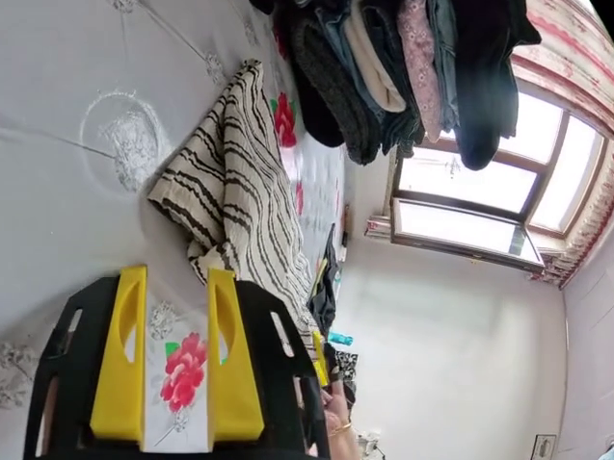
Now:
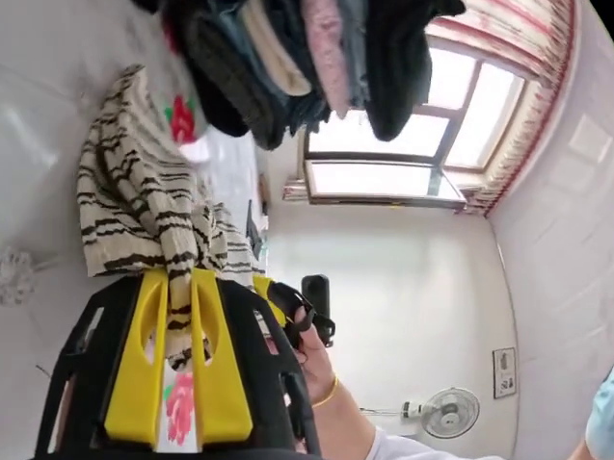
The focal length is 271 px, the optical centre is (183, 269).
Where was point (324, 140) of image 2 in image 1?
[414, 179]
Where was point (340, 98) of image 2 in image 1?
[433, 118]
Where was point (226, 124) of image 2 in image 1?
[323, 133]
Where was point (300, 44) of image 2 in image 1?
[397, 61]
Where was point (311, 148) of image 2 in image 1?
[401, 186]
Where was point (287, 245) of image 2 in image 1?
[362, 282]
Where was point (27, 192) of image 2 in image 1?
[161, 110]
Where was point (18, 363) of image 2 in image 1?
[116, 242]
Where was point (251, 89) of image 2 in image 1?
[350, 100]
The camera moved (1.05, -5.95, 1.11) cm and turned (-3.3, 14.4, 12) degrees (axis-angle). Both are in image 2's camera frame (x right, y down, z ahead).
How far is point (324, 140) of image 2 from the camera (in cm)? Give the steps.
In image 1: (414, 179)
Lens distortion: too large to triangulate
Depth by eye ~ 185.8 cm
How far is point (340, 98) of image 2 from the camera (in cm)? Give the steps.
In image 1: (433, 118)
Lens distortion: too large to triangulate
Depth by eye ~ 35.3 cm
